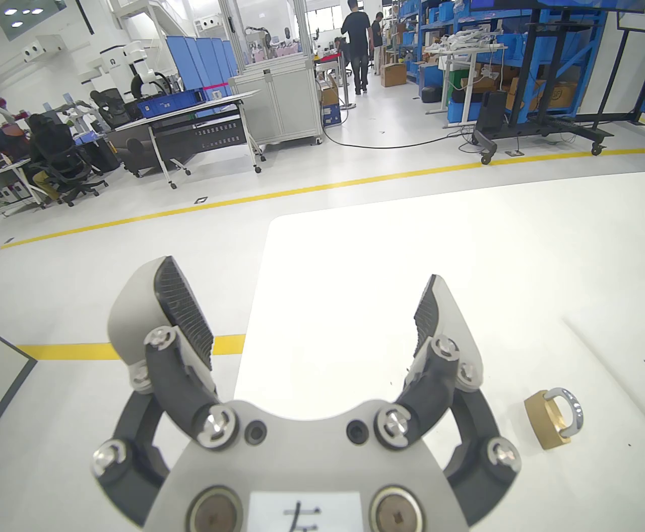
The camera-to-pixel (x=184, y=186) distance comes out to 2.82 m.
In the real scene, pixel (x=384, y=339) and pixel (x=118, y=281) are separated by 2.10 m, point to point.
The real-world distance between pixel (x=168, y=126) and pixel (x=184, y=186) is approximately 0.65 m.
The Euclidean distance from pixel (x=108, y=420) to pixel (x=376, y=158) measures 2.80 m.
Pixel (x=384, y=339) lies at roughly 0.30 m from the camera.
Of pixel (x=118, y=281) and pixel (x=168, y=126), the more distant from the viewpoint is pixel (x=168, y=126).
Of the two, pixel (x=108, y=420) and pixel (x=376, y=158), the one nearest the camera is pixel (x=108, y=420).
